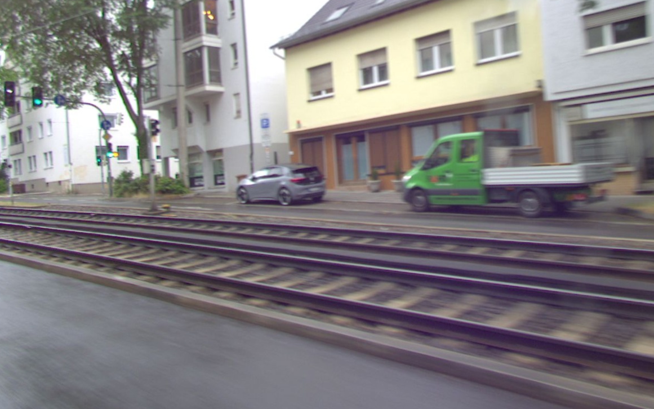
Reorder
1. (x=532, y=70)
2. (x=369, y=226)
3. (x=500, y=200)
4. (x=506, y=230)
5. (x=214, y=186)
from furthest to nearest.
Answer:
(x=214, y=186), (x=532, y=70), (x=500, y=200), (x=369, y=226), (x=506, y=230)

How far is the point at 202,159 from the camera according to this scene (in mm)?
34275

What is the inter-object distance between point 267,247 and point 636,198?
11.8m

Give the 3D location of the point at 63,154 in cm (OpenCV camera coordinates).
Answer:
(-2211, -423, 5004)

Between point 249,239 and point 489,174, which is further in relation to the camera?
point 489,174

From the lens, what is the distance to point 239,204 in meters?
25.4

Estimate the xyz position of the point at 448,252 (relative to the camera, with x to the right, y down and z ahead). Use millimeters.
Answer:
(2104, 797, 9562)

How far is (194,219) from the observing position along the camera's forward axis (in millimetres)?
17246

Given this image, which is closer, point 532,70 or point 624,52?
point 624,52

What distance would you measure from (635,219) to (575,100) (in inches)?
228

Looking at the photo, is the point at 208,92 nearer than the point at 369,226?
No

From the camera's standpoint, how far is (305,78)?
27.2 m

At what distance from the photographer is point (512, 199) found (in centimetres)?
1463

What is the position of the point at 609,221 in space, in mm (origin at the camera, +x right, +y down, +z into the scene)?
(6793, 402, 12926)

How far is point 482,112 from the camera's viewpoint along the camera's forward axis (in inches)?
790

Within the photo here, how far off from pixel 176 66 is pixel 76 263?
2571 cm

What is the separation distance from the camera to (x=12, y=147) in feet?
200

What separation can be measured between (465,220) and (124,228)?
9.08 m

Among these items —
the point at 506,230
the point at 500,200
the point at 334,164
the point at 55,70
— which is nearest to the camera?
the point at 506,230

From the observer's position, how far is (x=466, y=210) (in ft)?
56.0

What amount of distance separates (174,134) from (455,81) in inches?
802

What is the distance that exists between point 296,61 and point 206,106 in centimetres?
846

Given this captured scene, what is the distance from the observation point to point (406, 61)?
22543 millimetres
